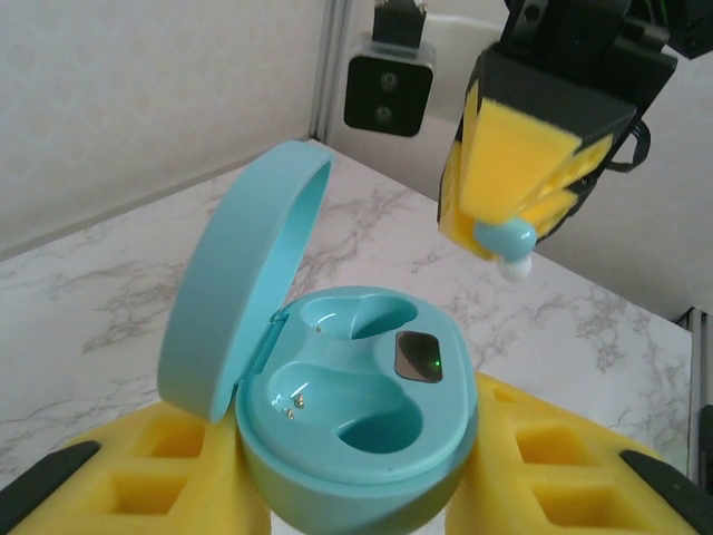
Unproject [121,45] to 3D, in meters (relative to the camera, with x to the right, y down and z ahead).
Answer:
(-0.268, -0.257, 0.501)

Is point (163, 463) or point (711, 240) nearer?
point (163, 463)

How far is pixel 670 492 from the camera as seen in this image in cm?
5.3

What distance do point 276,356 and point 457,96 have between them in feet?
0.614

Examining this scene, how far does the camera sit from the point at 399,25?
0.200 m

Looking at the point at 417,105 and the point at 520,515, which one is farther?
the point at 417,105

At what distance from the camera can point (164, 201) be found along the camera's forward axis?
0.615 metres

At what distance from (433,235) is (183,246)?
0.366 m

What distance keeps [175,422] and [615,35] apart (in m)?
0.196

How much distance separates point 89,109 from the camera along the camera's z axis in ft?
1.670

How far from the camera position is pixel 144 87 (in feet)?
1.812

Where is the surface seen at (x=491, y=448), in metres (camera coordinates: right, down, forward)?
(0.020, 0.026, 0.062)

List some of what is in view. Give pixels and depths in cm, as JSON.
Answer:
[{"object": "open teal charging case", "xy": [367, 419], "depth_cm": 7.0}, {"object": "small teal earbud", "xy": [510, 237], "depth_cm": 14.5}]

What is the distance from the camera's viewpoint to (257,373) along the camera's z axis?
0.235ft

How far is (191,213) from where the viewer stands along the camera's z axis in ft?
1.988

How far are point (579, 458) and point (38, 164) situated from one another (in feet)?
1.968

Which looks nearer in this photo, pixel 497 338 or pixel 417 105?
pixel 417 105

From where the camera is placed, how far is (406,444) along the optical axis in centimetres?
6.7
